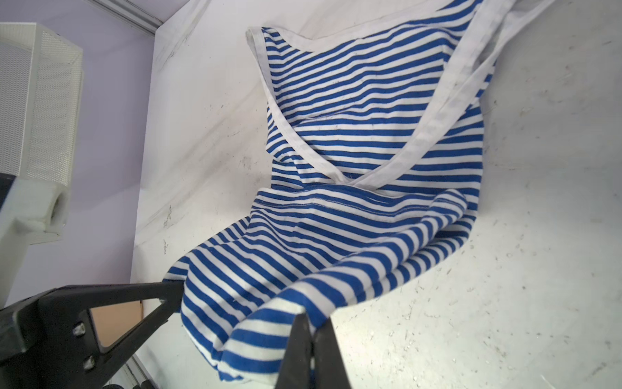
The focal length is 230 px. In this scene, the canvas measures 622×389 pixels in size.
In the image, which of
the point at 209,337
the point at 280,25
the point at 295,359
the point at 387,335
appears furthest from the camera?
the point at 280,25

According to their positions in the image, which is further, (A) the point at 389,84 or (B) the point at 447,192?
(A) the point at 389,84

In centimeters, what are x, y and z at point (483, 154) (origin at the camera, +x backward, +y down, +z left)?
(-16.5, -2.6, -12.2)

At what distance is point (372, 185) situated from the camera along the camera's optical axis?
19.3cm

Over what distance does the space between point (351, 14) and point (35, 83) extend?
49.0 cm

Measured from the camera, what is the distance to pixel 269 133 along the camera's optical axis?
0.28 meters

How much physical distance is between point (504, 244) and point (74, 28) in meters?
0.79

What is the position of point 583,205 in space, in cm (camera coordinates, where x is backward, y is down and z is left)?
(-13.6, 0.6, -15.8)

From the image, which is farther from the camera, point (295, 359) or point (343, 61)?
point (343, 61)

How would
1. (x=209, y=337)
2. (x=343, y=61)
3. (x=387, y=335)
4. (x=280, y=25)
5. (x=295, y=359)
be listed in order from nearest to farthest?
(x=295, y=359) < (x=209, y=337) < (x=387, y=335) < (x=343, y=61) < (x=280, y=25)

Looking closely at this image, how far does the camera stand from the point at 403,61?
0.637 feet

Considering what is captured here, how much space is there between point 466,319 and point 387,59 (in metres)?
0.20

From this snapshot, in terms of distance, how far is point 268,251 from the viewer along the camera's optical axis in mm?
188

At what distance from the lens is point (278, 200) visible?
0.24m

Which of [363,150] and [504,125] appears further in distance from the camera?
[363,150]

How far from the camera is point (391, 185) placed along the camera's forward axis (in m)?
0.19

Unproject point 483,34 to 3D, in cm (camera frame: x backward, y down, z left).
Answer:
(-15.7, -10.0, -11.6)

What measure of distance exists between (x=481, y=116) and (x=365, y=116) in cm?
8.4

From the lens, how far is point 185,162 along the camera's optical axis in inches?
16.92

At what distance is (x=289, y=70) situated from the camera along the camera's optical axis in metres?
0.27

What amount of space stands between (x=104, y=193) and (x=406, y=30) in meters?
0.66

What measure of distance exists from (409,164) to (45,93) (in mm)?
558

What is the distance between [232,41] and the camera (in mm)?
366
